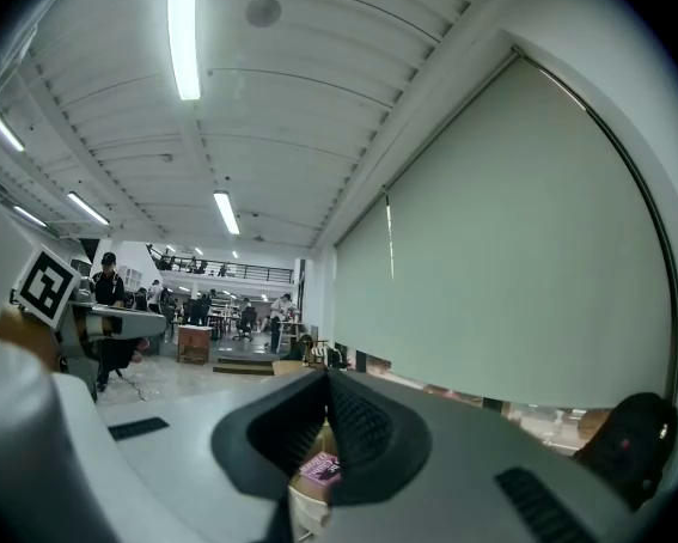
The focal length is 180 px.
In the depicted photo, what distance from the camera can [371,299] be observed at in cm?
204.4

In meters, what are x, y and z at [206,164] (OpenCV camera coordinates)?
(-1.642, -1.365, 1.753)

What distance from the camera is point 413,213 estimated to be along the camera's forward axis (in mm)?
1513

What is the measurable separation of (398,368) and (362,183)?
2027 millimetres

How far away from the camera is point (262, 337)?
4.399 m

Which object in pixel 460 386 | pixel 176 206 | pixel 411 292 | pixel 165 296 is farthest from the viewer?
pixel 165 296

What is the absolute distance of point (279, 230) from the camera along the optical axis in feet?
11.881

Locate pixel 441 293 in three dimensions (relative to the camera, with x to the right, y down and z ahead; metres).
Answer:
(0.704, 0.146, 1.137)

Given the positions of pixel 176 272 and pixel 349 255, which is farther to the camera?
pixel 176 272

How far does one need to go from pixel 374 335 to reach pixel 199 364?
11.995 ft

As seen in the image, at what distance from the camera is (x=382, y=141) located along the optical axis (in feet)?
4.986

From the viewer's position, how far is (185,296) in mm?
4397

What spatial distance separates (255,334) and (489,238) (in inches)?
201.61

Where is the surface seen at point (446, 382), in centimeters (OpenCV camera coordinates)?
(69.2, 69.5, 93.8)

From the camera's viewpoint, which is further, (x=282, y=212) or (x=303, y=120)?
(x=282, y=212)

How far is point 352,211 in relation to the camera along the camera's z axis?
254.7cm

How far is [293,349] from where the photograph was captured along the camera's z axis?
9.478ft

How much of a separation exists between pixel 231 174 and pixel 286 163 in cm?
80.0

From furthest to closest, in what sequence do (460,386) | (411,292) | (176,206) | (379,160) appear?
(176,206), (379,160), (411,292), (460,386)

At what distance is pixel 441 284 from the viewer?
1.148 meters

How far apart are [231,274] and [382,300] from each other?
4602 mm

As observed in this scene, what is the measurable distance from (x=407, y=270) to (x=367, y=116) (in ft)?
4.974

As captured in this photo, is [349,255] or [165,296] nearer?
[349,255]
